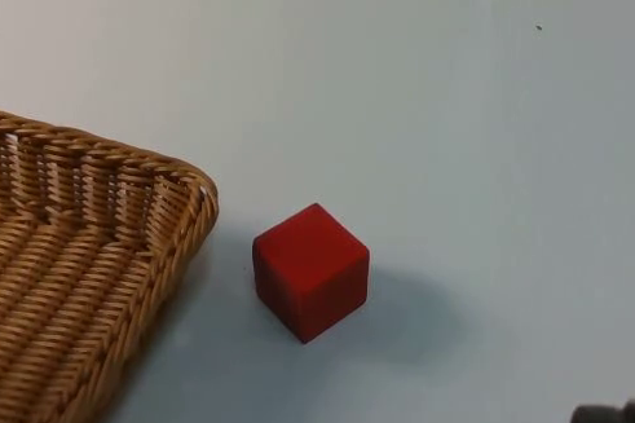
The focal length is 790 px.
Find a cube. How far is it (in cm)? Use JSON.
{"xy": [311, 272], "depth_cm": 44.1}
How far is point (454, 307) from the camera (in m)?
0.488
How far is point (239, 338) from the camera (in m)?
0.472
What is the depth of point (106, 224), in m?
0.511
